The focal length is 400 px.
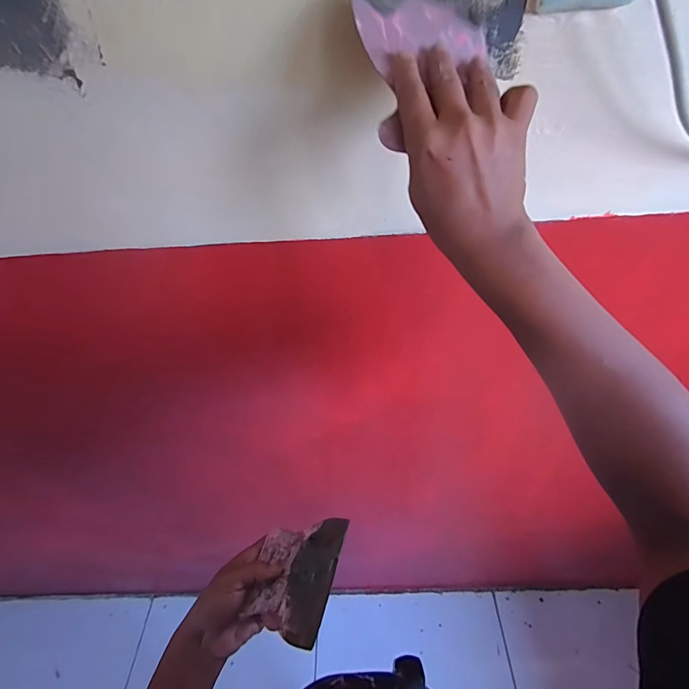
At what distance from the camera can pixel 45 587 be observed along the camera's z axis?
1.815 metres

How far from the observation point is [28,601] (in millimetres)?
1469

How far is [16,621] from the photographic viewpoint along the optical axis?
142.4 centimetres

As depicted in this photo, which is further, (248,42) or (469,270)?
(248,42)

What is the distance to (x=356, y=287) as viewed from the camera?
53.3 centimetres

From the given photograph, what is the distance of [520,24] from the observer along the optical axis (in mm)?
334

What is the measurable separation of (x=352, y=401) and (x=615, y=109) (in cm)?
52.9

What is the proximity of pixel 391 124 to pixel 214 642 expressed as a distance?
0.498 metres

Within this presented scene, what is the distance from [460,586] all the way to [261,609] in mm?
1153

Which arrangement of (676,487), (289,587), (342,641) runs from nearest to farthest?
1. (676,487)
2. (289,587)
3. (342,641)

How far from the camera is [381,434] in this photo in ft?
2.569

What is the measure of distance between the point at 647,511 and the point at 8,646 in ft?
6.491

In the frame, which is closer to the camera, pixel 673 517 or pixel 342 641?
pixel 673 517

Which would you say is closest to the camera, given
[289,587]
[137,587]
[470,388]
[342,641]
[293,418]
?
[289,587]

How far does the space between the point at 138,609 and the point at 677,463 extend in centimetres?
169.5

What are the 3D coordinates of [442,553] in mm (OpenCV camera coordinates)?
(298, 637, 1210)

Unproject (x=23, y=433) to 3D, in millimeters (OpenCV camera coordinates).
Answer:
(-1424, 394, 1760)

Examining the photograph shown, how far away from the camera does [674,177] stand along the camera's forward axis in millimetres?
426

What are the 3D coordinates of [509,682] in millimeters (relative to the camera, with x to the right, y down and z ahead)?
(474, 973, 1142)

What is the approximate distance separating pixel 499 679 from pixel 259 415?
43.81 inches

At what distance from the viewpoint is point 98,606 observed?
1424 millimetres

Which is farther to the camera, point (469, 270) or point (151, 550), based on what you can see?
point (151, 550)

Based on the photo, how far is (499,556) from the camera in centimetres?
118.5
